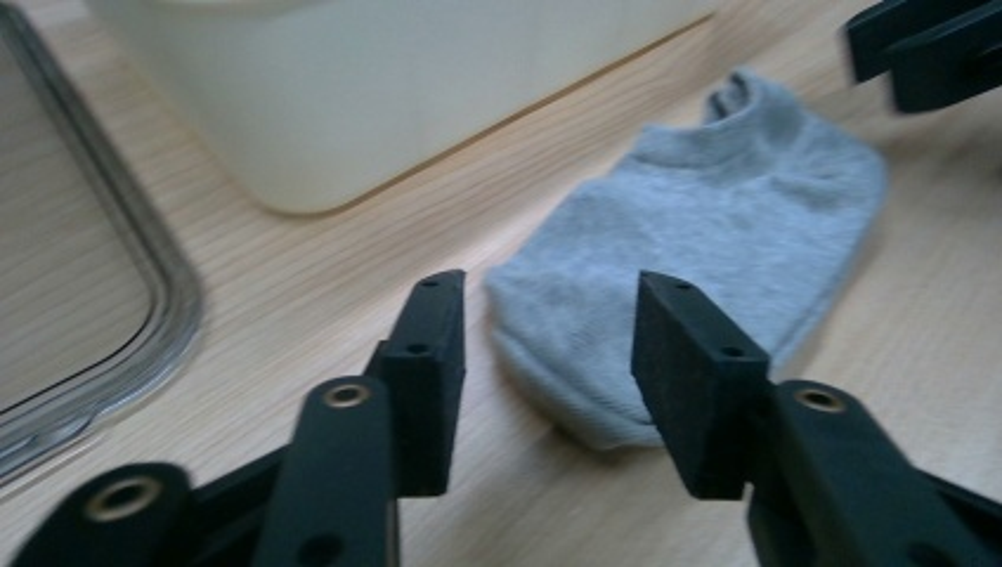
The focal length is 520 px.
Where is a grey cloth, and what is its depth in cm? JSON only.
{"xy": [731, 206], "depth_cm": 16.9}
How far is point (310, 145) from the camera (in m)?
0.157
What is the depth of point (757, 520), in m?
0.070
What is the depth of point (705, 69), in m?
0.254
